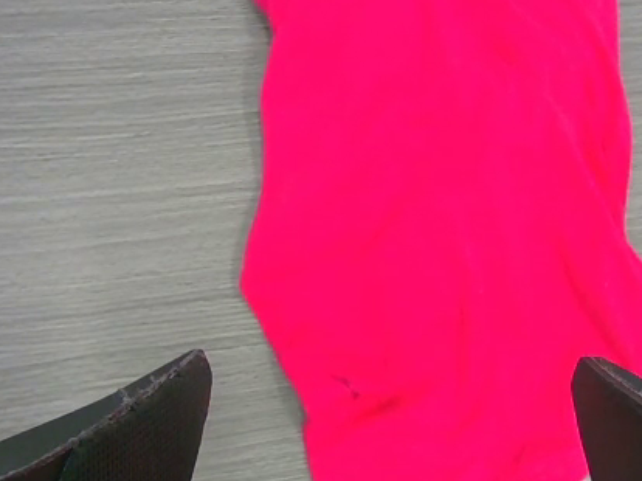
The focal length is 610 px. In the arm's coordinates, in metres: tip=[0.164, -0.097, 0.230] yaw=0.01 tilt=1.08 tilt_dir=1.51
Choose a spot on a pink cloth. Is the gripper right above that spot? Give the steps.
Pink cloth: pixel (438, 262)
Where the gripper would land: (353, 401)
Gap right in the picture ≈ 0.050 m
Gap up in the picture ≈ 0.084 m
Picture right, in the arm's axes = (cos(yaw), sin(yaw)) = (cos(0.01), sin(0.01)) = (1.000, 0.010)
Picture up, in the arm's axes = (-sin(yaw), cos(yaw)) = (-0.010, 1.000)
Move = gap right · picture right + gap up · picture up = 0.050 · (1.000, 0.010) + 0.084 · (-0.010, 1.000) = (0.049, 0.085) m
New position = tip + move = (0.164, -0.097) + (0.049, 0.085) = (0.213, -0.012) m
Length of the move = √(0.049² + 0.085²) = 0.098 m
Lined up (within 0.02 m)? 0.098 ≥ 0.02, so no
